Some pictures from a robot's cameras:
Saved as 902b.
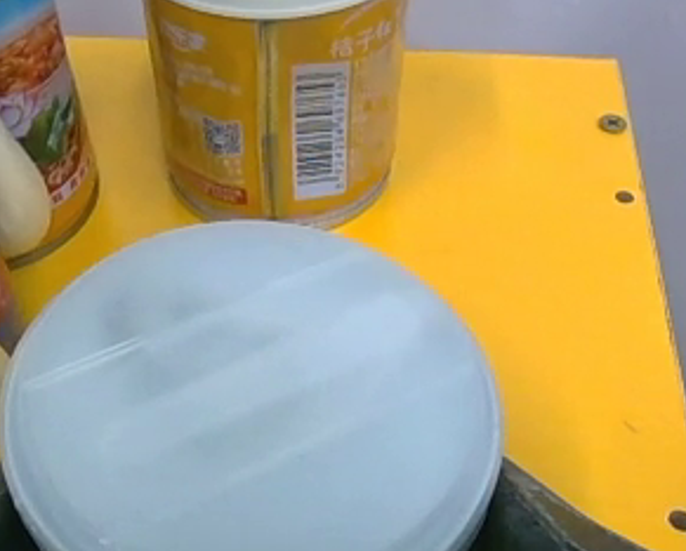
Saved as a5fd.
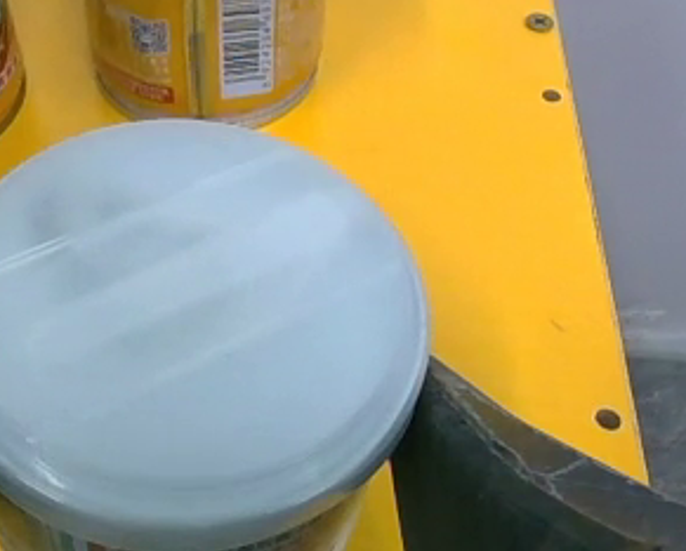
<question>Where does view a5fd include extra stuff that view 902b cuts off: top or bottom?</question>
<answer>Bottom.</answer>
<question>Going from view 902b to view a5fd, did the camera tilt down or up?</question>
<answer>Down.</answer>
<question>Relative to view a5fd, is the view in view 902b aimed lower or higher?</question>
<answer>Higher.</answer>
